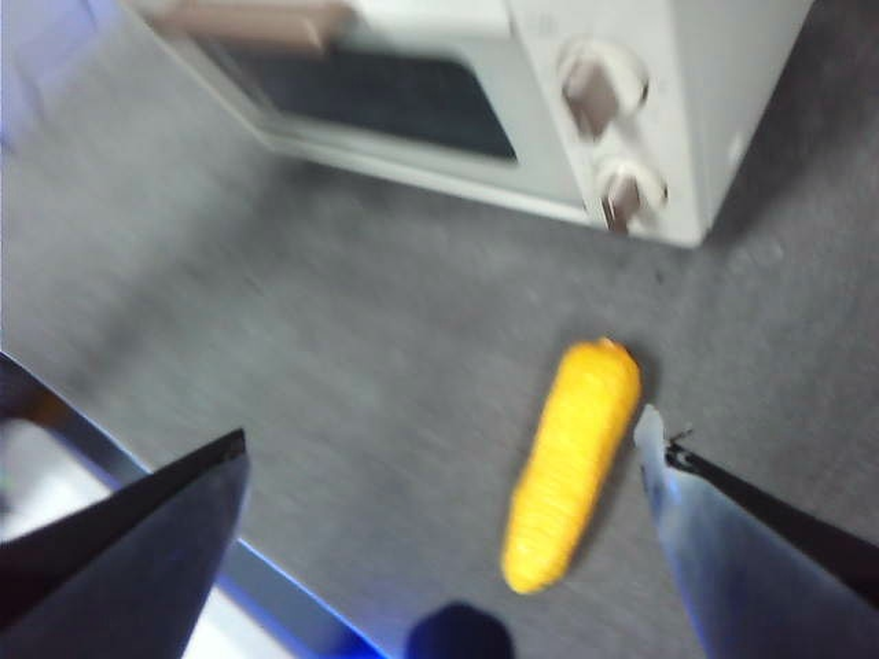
### What translation of the gripper, in its own frame, lands the fingertips on the beige bar handle at pixel column 306, row 28?
A) left: 6.2 cm, then up: 9.6 cm, then forward: 18.5 cm
B) right: 6.2 cm, then up: 9.6 cm, then forward: 18.5 cm
C) right: 6.2 cm, then down: 9.6 cm, then forward: 18.5 cm
D) left: 6.2 cm, then down: 9.6 cm, then forward: 18.5 cm
A) left: 6.2 cm, then up: 9.6 cm, then forward: 18.5 cm

### Distance, please: fingertips to the corn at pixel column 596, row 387.
A) 21.0 cm
B) 30.2 cm
A) 21.0 cm

